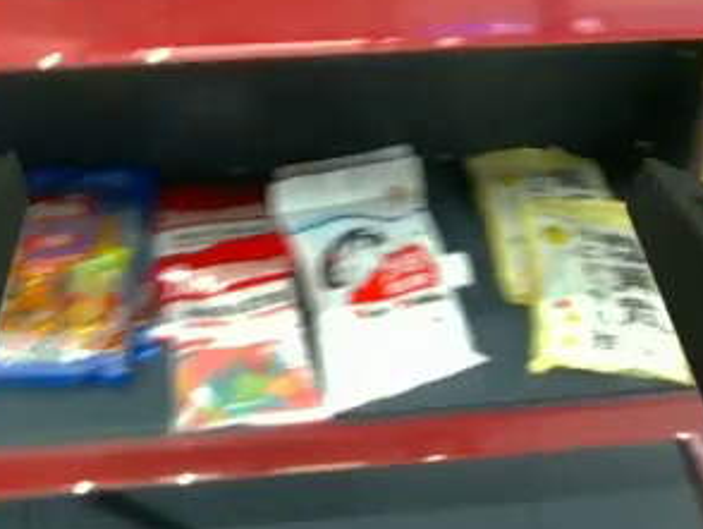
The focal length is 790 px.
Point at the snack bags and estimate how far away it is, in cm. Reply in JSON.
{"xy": [345, 293], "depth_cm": 66.3}
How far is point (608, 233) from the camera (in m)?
0.728
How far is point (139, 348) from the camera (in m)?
0.658
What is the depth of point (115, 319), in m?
0.654
